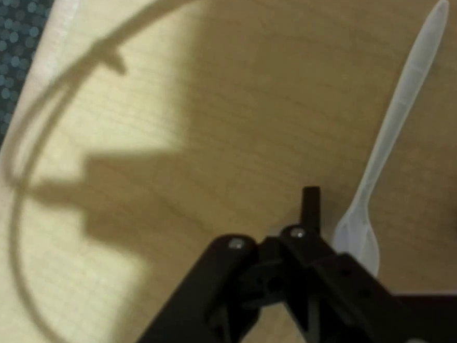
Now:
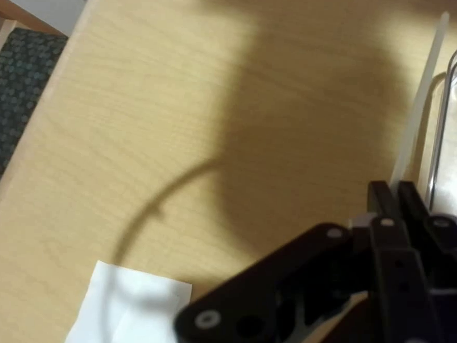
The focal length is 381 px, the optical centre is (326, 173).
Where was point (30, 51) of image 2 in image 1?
out of view
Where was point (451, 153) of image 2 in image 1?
out of view
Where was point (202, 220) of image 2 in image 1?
out of view
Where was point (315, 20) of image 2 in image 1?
out of view
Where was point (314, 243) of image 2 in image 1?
on the gripper
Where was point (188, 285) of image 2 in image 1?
out of view
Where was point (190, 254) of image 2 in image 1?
out of view
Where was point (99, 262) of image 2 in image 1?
out of view
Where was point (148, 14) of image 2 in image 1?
out of view
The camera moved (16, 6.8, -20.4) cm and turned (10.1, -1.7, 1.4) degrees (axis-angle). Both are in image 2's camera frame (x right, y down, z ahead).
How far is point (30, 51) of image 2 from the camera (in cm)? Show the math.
Match in image 1: out of view, so can't triangulate
Estimated depth ≈ 78.3 cm
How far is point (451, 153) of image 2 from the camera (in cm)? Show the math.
Match in image 1: out of view, so can't triangulate
Estimated depth ≈ 32.3 cm
